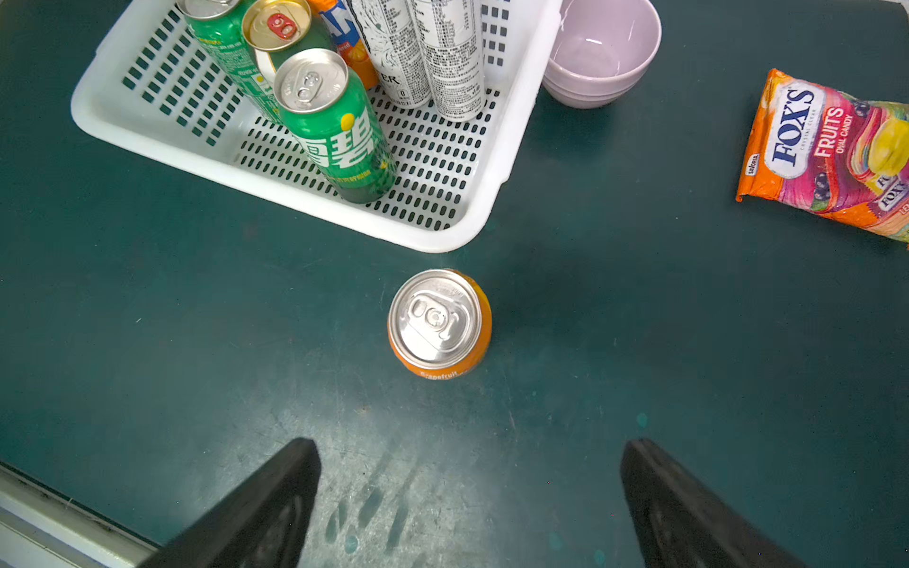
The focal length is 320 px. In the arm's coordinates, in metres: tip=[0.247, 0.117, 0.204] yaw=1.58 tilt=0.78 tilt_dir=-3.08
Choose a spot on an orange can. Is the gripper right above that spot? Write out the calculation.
Orange can: pixel (440, 314)
Spot straight below the gripper: (475, 412)
Error right in the image: about -0.018 m
Error up in the image: about 0.058 m
Image right, in the arm's axes = (cos(yaw), sin(yaw)) = (cos(1.58), sin(1.58)) = (-0.009, 1.000)
Image up, in the arm's axes = (-sin(yaw), cos(yaw)) = (-1.000, -0.009)
Move = error right * image right + error up * image up = -0.018 * (-0.009, 1.000) + 0.058 * (-1.000, -0.009) = (-0.058, -0.019) m
Target = tip + move = (0.247, 0.117) + (-0.058, -0.019) = (0.189, 0.098) m
Distance to move = sqrt((-0.058)^2 + (-0.019)^2) = 0.061 m
Lined up (within 0.02 m)? 0.061 >= 0.02, so no
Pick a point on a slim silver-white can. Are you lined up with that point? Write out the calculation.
Slim silver-white can: pixel (446, 20)
Spot straight below the gripper: (475, 412)
Error right in the image: about -0.021 m
Error up in the image: about 0.267 m
Image right, in the arm's axes = (cos(yaw), sin(yaw)) = (cos(1.58), sin(1.58)) = (-0.009, 1.000)
Image up, in the arm's axes = (-sin(yaw), cos(yaw)) = (-1.000, -0.009)
Move = error right * image right + error up * image up = -0.021 * (-0.009, 1.000) + 0.267 * (-1.000, -0.009) = (-0.267, -0.023) m
Target = tip + move = (0.247, 0.117) + (-0.267, -0.023) = (-0.020, 0.094) m
Distance to move = sqrt((-0.267)^2 + (-0.023)^2) = 0.268 m
Lined up (within 0.02 m)? 0.268 >= 0.02, so no
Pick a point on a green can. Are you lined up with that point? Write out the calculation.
Green can: pixel (326, 111)
Spot straight below the gripper: (475, 412)
Error right in the image: about -0.103 m
Error up in the image: about 0.192 m
Image right, in the arm's axes = (cos(yaw), sin(yaw)) = (cos(1.58), sin(1.58)) = (-0.009, 1.000)
Image up, in the arm's axes = (-sin(yaw), cos(yaw)) = (-1.000, -0.009)
Move = error right * image right + error up * image up = -0.103 * (-0.009, 1.000) + 0.192 * (-1.000, -0.009) = (-0.191, -0.105) m
Target = tip + move = (0.247, 0.117) + (-0.191, -0.105) = (0.056, 0.012) m
Distance to move = sqrt((-0.191)^2 + (-0.105)^2) = 0.218 m
Lined up (within 0.02 m)? 0.218 >= 0.02, so no
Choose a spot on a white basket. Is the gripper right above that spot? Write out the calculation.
White basket: pixel (156, 101)
Spot straight below the gripper: (475, 412)
Error right in the image: about -0.295 m
Error up in the image: about 0.252 m
Image right, in the arm's axes = (cos(yaw), sin(yaw)) = (cos(1.58), sin(1.58)) = (-0.009, 1.000)
Image up, in the arm's axes = (-sin(yaw), cos(yaw)) = (-1.000, -0.009)
Move = error right * image right + error up * image up = -0.295 * (-0.009, 1.000) + 0.252 * (-1.000, -0.009) = (-0.249, -0.297) m
Target = tip + move = (0.247, 0.117) + (-0.249, -0.297) = (-0.002, -0.180) m
Distance to move = sqrt((-0.249)^2 + (-0.297)^2) = 0.388 m
Lined up (within 0.02 m)? 0.388 >= 0.02, so no
